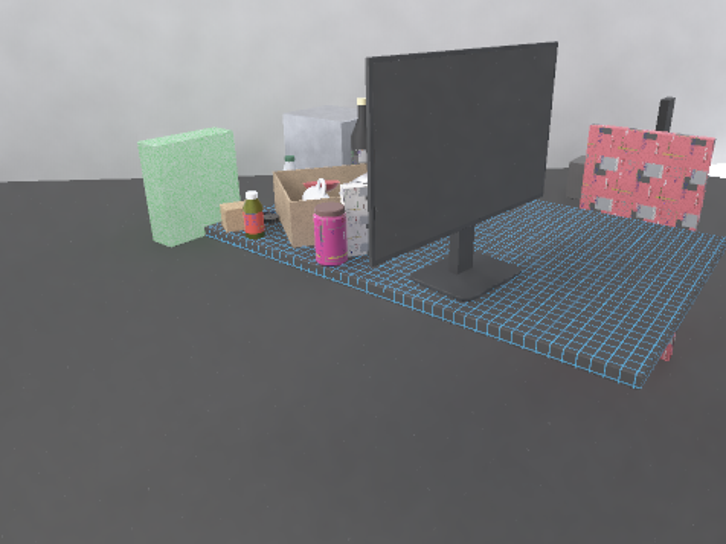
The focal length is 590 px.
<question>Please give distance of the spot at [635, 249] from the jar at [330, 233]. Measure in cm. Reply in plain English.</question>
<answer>Approximately 76cm.</answer>
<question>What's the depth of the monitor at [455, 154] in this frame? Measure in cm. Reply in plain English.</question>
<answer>The depth is 116cm.</answer>
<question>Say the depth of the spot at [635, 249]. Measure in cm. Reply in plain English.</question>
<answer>Approximately 145cm.</answer>
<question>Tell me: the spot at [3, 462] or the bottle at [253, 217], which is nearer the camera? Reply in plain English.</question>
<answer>The bottle at [253, 217], I think.</answer>
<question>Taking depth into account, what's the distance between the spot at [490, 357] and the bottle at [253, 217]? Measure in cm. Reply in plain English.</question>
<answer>It comes to 135cm.</answer>
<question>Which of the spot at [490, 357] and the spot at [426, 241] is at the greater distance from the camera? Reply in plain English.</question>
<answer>The spot at [490, 357] is the farther one.</answer>
